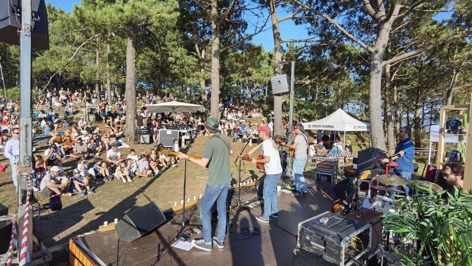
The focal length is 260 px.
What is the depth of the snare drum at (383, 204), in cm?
385.4
